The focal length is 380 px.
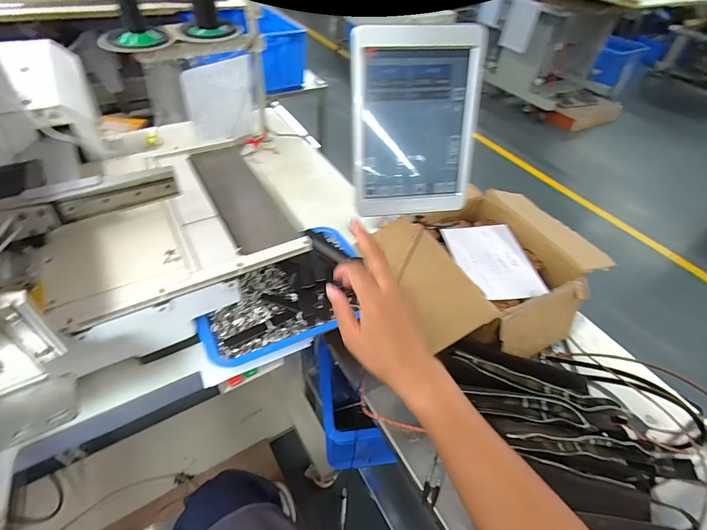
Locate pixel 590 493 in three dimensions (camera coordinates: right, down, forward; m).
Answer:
(0.316, 0.304, 0.500)

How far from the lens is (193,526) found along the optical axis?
514 millimetres

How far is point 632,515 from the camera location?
49.0 centimetres

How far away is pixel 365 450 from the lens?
2.771ft

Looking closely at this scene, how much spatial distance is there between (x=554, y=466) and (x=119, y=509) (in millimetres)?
1002

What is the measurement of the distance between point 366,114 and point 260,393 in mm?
921

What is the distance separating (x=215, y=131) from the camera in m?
0.863

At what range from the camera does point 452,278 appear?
0.627 metres

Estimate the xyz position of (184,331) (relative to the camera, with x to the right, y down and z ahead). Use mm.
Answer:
(-239, 95, 532)

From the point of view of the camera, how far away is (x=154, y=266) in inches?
19.37

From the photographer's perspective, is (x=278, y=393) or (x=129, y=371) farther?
(x=278, y=393)

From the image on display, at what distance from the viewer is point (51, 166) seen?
1.818 feet

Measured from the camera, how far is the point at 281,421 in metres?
1.084

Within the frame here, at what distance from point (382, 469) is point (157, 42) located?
39.77 inches

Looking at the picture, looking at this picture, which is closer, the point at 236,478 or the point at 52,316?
the point at 52,316

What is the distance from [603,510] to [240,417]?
3.003 ft

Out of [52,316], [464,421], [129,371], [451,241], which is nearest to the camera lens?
[464,421]

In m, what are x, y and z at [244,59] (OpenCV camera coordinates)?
(-0.235, -0.441, 0.809)

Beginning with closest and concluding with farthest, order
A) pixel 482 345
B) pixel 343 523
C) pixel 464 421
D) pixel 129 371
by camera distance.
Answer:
pixel 464 421
pixel 129 371
pixel 482 345
pixel 343 523

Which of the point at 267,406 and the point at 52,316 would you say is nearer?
the point at 52,316

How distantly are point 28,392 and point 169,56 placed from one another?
663mm

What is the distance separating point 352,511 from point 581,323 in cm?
75.8

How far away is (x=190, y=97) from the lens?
0.793 m
